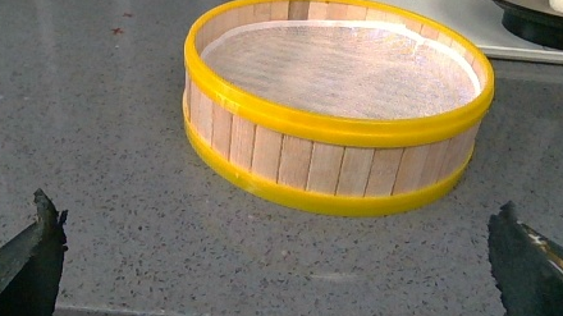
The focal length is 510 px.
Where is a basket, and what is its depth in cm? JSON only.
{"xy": [338, 105], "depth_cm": 36.8}
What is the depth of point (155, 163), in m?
0.35
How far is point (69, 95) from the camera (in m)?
0.42
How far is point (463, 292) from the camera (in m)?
0.27
